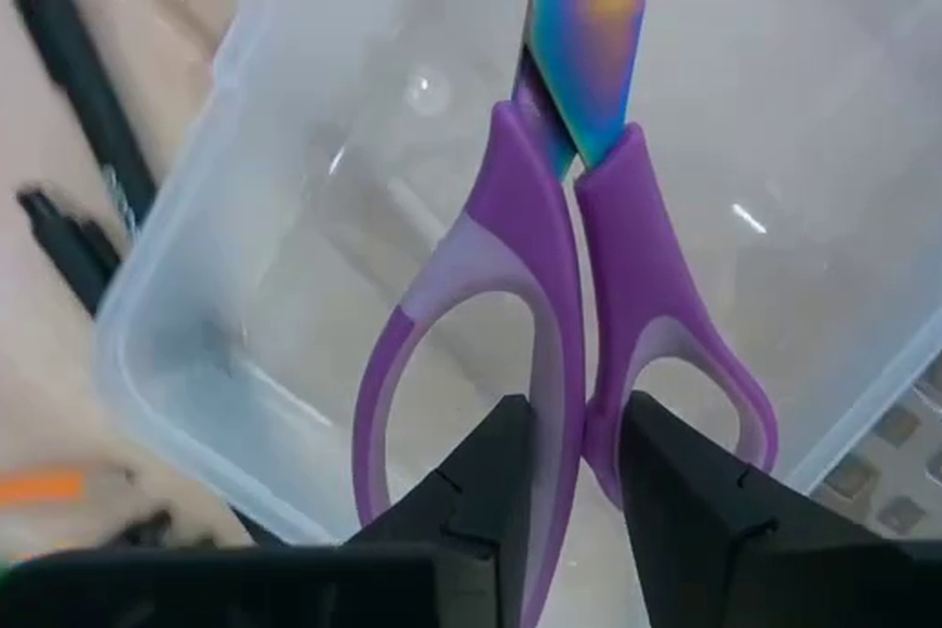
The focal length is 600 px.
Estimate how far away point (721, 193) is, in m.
0.140
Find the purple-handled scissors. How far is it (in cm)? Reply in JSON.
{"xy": [506, 252], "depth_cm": 8.9}
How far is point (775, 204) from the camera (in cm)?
14.0
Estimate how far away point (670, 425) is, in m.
0.091
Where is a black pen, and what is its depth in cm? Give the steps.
Pixel: (86, 91)
Edges: (78, 118), (117, 99)
Size in pixels = sqrt((117 - 78)^2 + (118 - 99)^2) = 43 px
Actual size: about 1.0 cm
Distance = focal length * actual size / size in pixels = 600 * 1.0 / 43 = 14.0 cm
